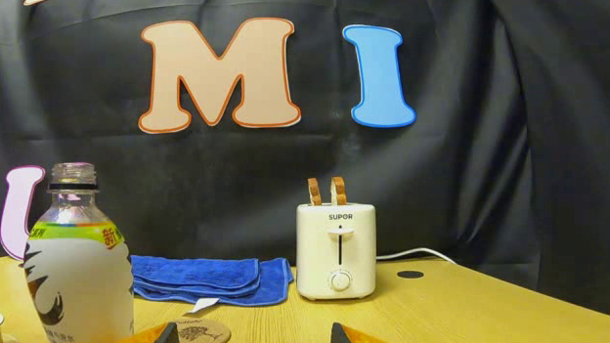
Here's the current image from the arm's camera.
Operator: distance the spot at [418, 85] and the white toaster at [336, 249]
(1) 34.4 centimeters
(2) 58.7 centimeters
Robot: (2)
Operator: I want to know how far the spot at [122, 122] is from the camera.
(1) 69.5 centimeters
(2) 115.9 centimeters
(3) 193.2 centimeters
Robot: (1)
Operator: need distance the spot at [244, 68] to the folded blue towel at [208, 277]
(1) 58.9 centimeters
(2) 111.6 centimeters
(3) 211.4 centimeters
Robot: (1)
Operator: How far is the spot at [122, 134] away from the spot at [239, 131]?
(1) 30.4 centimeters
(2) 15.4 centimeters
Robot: (1)
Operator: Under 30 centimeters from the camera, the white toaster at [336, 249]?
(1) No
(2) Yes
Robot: (1)
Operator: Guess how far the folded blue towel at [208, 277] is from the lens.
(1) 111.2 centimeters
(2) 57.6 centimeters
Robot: (2)
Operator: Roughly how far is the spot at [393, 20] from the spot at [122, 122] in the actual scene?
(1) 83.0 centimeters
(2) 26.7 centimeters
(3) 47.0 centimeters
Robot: (1)
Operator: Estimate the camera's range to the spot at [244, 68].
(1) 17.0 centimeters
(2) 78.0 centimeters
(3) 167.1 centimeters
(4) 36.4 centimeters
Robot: (2)
